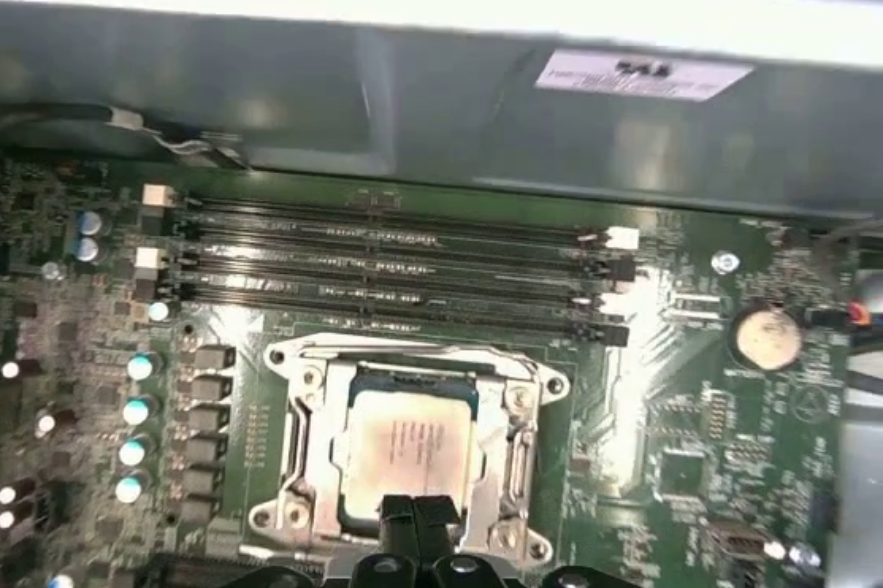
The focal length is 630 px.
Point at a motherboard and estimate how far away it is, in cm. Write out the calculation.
Pixel: (224, 357)
Opposite edges: (0, 404), (840, 404)
Apparent span = 840 - 0 = 840 px
Physical span ~ 28.7 cm
Depth = focal length * physical span / apparent span = 630 * 28.7 / 840 = 21.5 cm
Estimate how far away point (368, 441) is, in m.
0.21
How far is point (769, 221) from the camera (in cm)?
21.0
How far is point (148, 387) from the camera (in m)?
0.22
